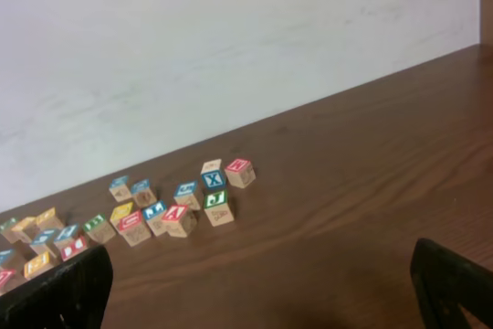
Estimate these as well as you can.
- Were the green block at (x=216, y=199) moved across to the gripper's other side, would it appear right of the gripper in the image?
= yes
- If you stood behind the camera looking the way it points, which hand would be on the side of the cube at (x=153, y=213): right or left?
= left
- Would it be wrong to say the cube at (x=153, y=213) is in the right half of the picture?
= yes
